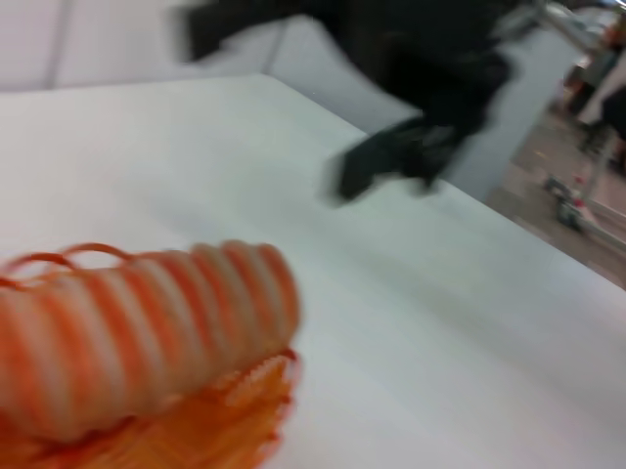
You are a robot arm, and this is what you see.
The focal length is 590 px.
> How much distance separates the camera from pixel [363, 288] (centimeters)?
~45.1 centimeters
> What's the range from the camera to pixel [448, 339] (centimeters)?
~44.3 centimeters
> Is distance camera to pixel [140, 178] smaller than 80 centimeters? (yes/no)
yes
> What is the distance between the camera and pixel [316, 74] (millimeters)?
~823 millimeters
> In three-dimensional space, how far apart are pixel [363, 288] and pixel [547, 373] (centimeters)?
~15.9 centimeters
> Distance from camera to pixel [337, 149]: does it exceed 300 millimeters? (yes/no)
yes
